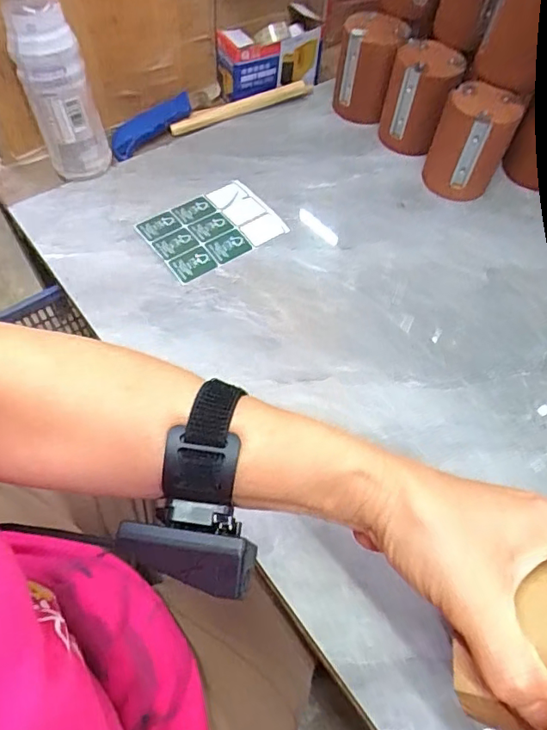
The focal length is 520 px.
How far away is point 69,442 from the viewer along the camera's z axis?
0.246 meters

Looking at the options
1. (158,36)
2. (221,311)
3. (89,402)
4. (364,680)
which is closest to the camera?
(89,402)

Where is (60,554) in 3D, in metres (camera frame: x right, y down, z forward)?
(-0.157, 0.140, 0.381)

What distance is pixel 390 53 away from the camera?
603mm

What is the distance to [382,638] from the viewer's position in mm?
360

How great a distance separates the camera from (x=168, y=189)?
0.598 metres

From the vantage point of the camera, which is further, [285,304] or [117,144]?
[117,144]

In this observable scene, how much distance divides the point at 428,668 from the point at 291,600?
102 mm

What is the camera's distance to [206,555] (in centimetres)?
25.8

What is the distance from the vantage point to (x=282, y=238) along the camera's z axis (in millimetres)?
567

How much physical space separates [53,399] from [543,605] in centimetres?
24.1

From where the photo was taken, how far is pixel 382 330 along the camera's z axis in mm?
502

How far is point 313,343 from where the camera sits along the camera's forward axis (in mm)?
489

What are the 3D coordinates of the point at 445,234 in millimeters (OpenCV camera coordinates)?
(196, -148, 585)

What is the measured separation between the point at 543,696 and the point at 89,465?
0.221m

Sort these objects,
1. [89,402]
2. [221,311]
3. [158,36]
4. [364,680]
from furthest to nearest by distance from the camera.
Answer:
1. [158,36]
2. [221,311]
3. [364,680]
4. [89,402]

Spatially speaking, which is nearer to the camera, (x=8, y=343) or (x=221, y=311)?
(x=8, y=343)

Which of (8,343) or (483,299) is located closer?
(8,343)

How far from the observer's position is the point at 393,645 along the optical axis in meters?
0.358

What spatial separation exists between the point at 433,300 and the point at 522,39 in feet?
0.983

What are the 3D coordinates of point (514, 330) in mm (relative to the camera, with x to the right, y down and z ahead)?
(240, -35, 512)

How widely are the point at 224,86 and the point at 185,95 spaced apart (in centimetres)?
7.7

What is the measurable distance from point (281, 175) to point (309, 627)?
0.489 meters
